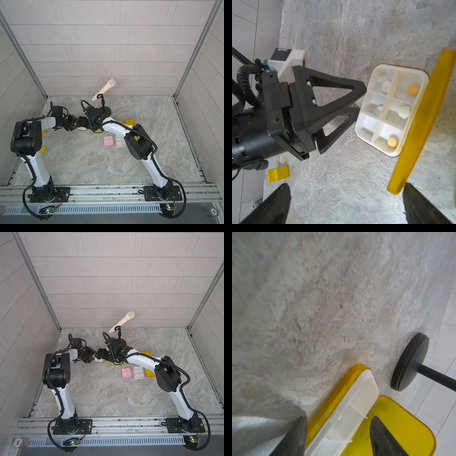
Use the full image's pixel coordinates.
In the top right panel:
How far are the pincers' tips from the white pillbox located at (389, 109)? Reply in plain English.
=> I'd put it at 10.4 cm.
